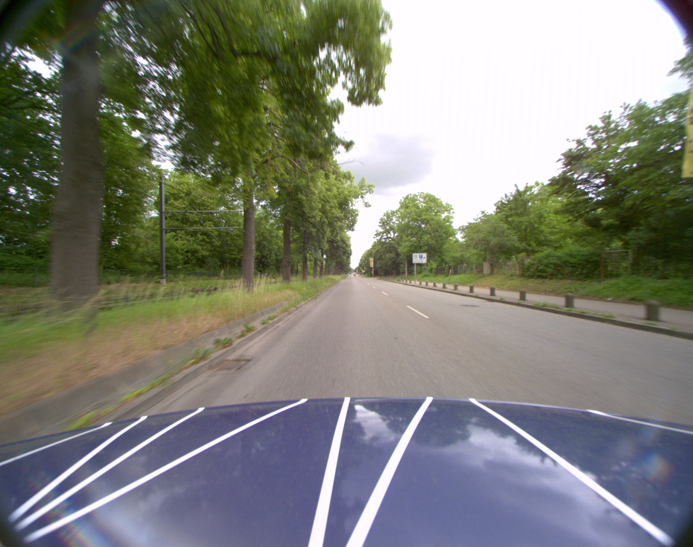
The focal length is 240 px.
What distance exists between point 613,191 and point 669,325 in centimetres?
1262

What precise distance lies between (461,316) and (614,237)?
12952 mm

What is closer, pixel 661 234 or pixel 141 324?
pixel 141 324

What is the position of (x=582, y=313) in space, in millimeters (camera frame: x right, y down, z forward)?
(7920, 1260, 8203)

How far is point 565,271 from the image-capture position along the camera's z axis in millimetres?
14912

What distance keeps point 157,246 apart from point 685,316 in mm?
38173

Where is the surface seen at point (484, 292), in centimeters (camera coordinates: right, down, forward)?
(961, 117, 1708)

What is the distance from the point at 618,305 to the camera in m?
10.1

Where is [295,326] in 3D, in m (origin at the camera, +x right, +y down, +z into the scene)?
(-1.73, 1.64, 8.00)

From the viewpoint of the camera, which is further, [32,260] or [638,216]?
[32,260]

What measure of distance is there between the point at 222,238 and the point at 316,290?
25787 mm

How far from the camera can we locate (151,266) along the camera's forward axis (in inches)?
928

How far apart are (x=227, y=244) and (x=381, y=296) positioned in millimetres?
29929

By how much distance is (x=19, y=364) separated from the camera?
10.5 ft

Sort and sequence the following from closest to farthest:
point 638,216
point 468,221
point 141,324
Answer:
point 141,324 < point 638,216 < point 468,221

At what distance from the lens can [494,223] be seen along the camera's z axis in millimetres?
21418

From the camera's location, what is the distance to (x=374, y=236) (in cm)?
6813

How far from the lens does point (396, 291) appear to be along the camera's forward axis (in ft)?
66.6

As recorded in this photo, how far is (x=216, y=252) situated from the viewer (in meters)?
39.0

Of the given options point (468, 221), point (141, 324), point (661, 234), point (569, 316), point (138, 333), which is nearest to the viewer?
point (138, 333)

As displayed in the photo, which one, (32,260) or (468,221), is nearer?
(32,260)

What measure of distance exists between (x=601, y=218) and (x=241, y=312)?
18.3 m

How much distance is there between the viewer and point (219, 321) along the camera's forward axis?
19.1 ft
